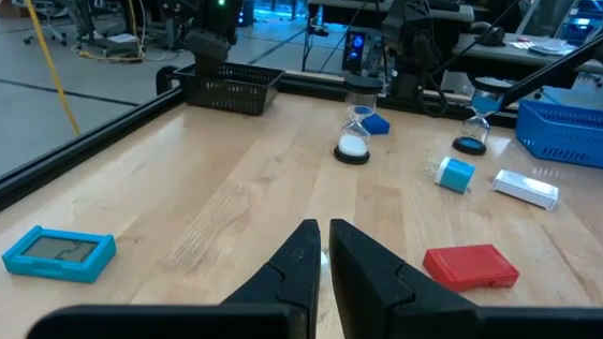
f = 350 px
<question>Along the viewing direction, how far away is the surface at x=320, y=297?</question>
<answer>0.249 m.</answer>
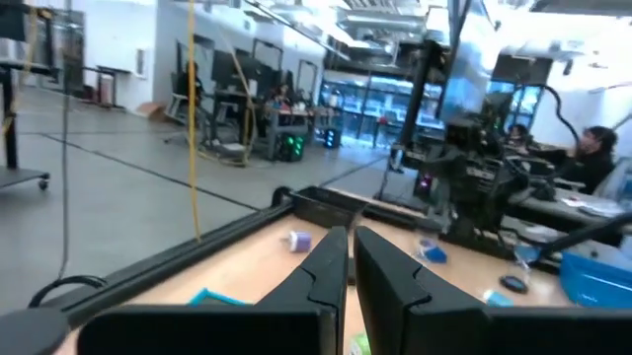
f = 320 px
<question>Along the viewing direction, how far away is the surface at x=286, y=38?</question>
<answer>4.817 m.</answer>
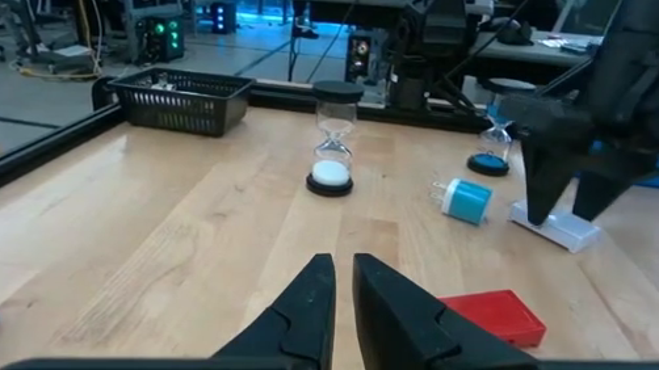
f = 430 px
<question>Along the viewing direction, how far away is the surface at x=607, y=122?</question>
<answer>0.318 m.</answer>
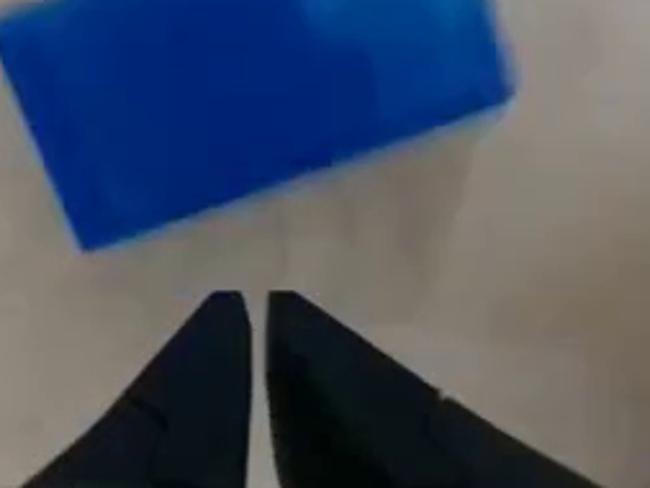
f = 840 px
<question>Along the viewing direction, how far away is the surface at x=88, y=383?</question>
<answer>0.141 m.</answer>
